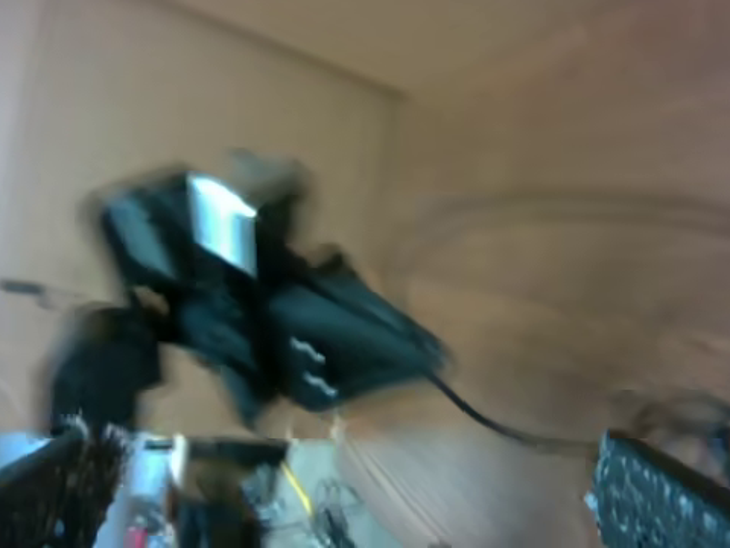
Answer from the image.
Point (104, 50) appears at a camera distance of 83.2 centimetres.
Point (364, 273) appears at a camera distance of 106.8 centimetres.
Point (399, 341) appears at a camera distance of 21.3 centimetres.
Point (73, 29) appears at a camera distance of 81.1 centimetres.
Point (161, 315) appears at a camera distance of 29.2 centimetres.
Point (64, 370) appears at a camera distance of 27.1 centimetres.
